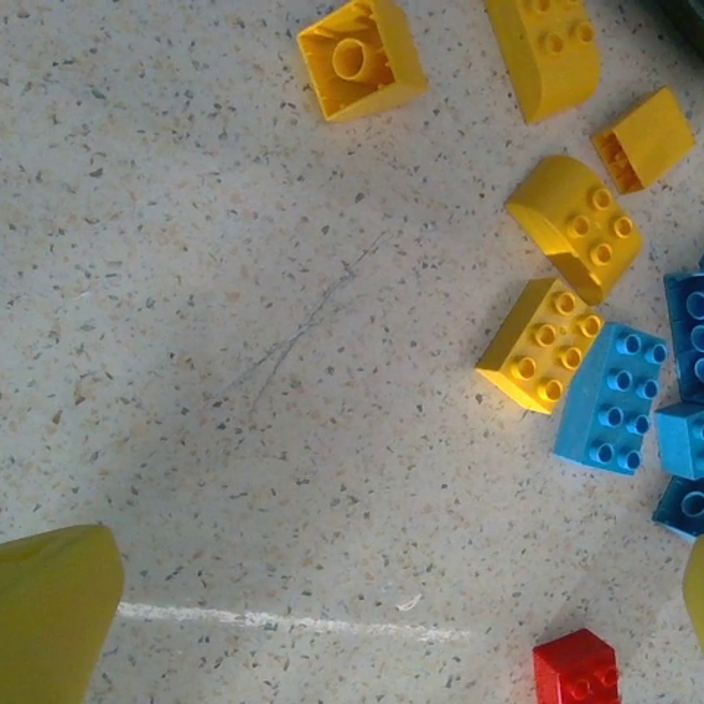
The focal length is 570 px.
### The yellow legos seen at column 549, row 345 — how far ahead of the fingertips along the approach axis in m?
0.139

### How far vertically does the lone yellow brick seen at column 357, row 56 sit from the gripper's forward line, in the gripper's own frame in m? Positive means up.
0.074

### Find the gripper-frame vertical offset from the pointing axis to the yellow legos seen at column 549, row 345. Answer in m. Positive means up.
-0.029

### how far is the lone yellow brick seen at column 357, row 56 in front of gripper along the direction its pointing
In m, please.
0.157

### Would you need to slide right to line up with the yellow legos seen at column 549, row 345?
yes

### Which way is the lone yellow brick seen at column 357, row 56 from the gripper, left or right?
left

